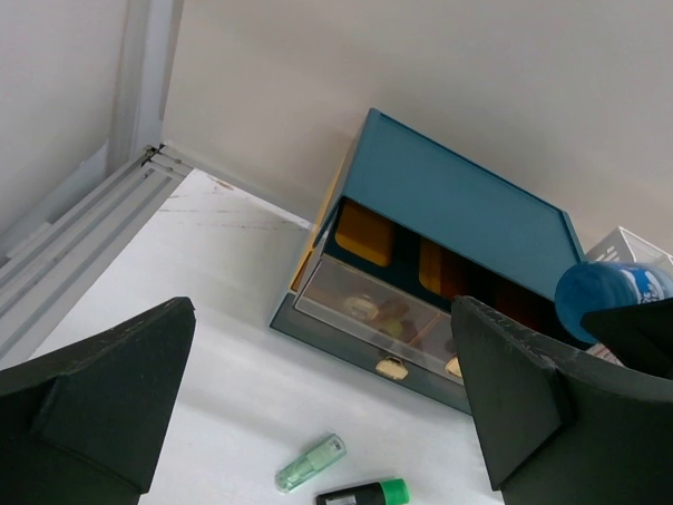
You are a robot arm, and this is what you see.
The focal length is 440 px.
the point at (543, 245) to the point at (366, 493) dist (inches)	13.8
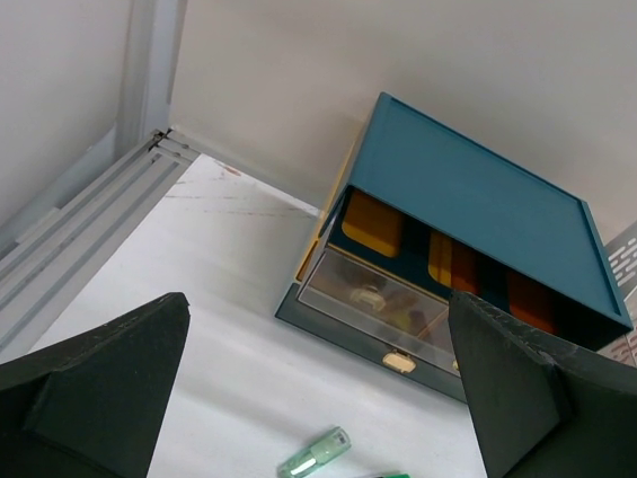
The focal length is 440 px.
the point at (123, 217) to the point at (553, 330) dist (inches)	22.0
